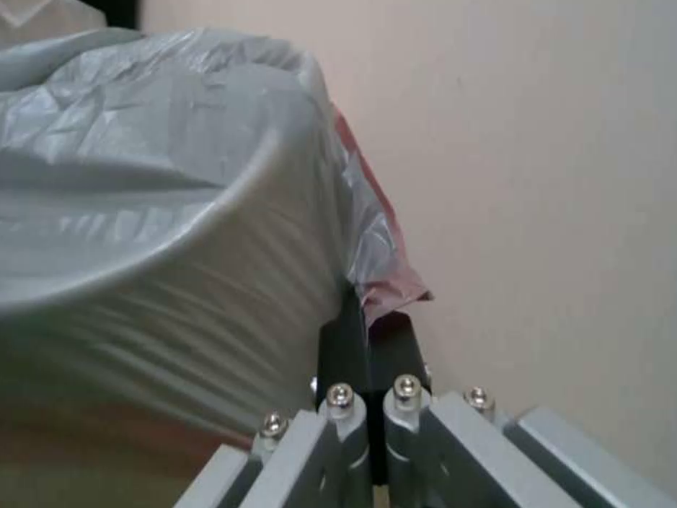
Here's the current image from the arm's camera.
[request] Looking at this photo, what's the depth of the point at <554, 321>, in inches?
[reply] Looks like 21.5 inches.
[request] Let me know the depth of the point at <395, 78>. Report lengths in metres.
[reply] 0.559 metres.
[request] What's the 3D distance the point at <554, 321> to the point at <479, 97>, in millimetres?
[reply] I get 290 millimetres.
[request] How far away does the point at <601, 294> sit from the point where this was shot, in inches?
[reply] Roughly 20.5 inches from the viewpoint.
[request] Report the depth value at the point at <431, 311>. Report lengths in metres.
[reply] 0.599 metres.
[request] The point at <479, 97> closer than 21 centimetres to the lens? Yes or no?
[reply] no
